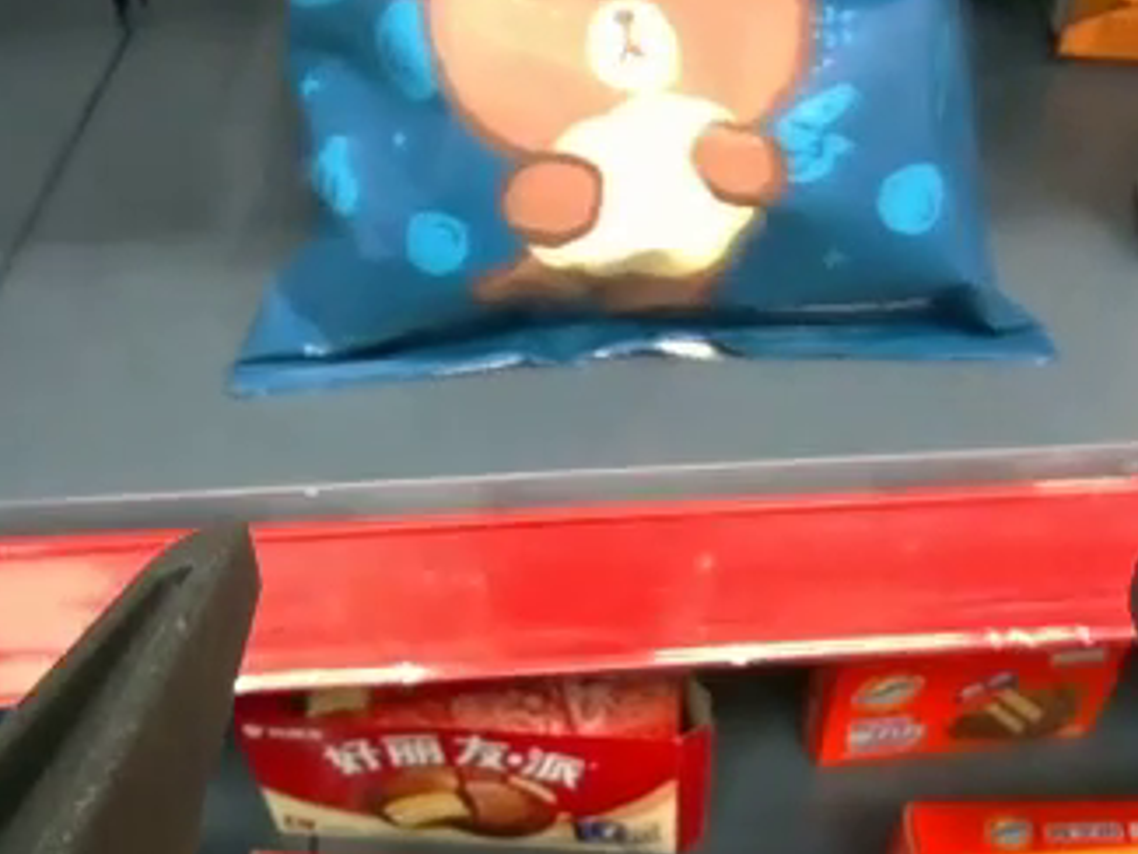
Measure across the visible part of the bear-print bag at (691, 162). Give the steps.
True size ≈ 14.4 cm
Endpoints: (314, 180), (975, 150)
Apparent size = √((975 − 314)² + (180 − 150)²) = 662 px
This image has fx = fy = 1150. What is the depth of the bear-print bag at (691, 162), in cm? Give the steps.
Distance from the camera = focal length × true size ÷ apparent size = 1150 × 14.4 ÷ 662 = 25.0 cm
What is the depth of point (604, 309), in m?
0.27
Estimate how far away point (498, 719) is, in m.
0.56
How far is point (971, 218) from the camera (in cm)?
25.8
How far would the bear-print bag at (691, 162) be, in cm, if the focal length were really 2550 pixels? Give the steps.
Distance from the camera = focal length × true size ÷ apparent size = 2550 × 14.4 ÷ 662 = 55.5 cm
